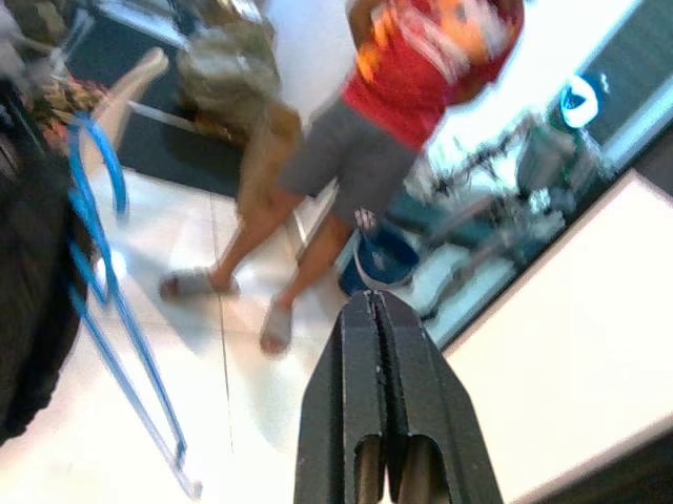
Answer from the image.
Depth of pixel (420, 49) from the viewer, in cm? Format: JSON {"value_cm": 111.9}
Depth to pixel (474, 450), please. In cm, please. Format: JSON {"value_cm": 6.8}
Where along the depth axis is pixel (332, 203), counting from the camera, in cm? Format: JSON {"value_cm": 130.5}
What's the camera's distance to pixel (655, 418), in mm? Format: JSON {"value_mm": 648}
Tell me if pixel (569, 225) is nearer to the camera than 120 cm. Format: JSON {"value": true}
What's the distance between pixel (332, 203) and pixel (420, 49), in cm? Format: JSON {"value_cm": 49.3}
